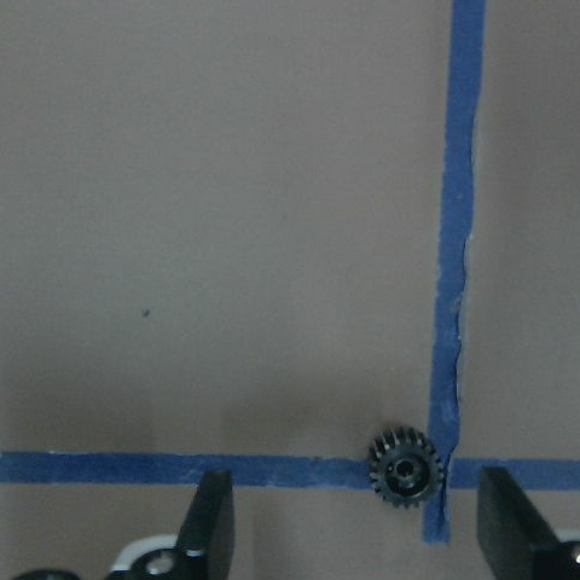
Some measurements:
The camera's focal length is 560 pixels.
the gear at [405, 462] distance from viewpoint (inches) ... 6.7
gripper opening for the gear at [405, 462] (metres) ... 0.022
